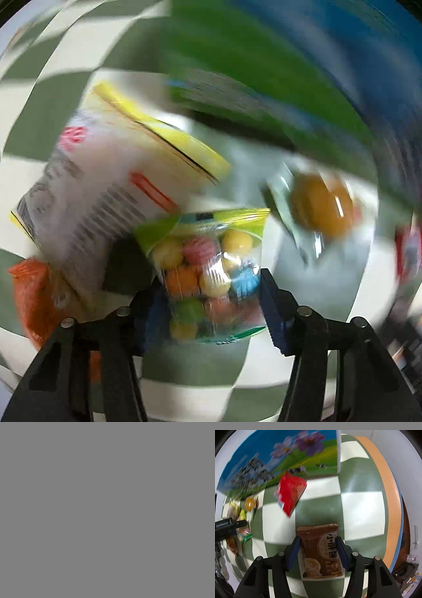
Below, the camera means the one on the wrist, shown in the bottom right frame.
how far away is the brown biscuit packet seen at (320, 551) from the camera in this shot
(in centimetres) Answer in JSON.
Answer:
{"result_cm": 10.1}
Where along the depth axis is the surface at (283, 474), counting from the camera, in centimetres? Answer in JSON.
Answer:
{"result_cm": 11.4}
what depth is the surface at (366, 553) at
(in centimetres) Answer in JSON.
Answer:
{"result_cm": 10.2}
what depth is the surface at (288, 538) at
(in centimetres) Answer in JSON.
Answer:
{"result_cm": 12.5}
What is the depth value of the surface at (331, 518), in centimetres? Answer in JSON.
Answer:
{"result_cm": 11.7}
please estimate depth for the surface at (312, 519)
(in centimetres) Answer in JSON.
Answer:
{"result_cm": 12.1}
please estimate depth for the surface at (372, 540)
(in centimetres) Answer in JSON.
Answer:
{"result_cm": 10.3}
Need depth of the surface at (290, 465) from the camera. (in centimetres) Answer in JSON.
Answer:
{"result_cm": 9.7}
